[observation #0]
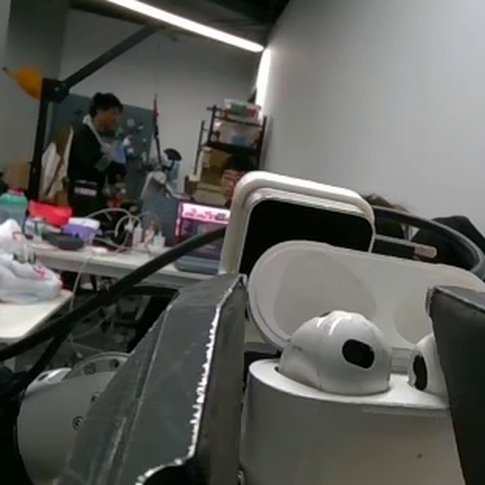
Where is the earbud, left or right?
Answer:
Right.
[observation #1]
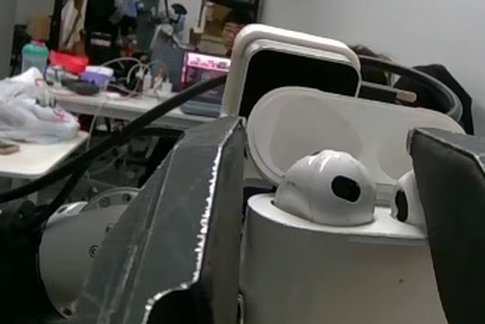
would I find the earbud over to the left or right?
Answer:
Right.
